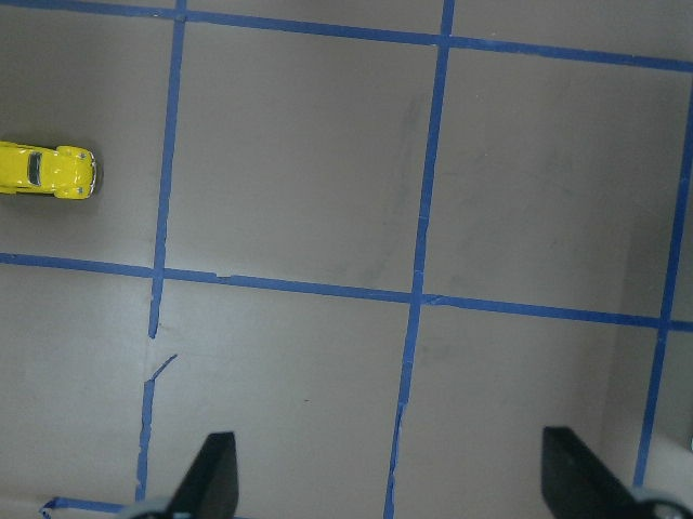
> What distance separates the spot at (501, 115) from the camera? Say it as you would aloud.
Forty-seven centimetres
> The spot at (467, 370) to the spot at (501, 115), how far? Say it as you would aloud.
Twenty-four centimetres
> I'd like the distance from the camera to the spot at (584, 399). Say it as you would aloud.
Forty-nine centimetres
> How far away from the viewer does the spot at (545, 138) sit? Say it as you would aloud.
Forty-seven centimetres
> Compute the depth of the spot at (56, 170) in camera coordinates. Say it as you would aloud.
Forty-four centimetres
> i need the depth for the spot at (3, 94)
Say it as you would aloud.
Forty-seven centimetres
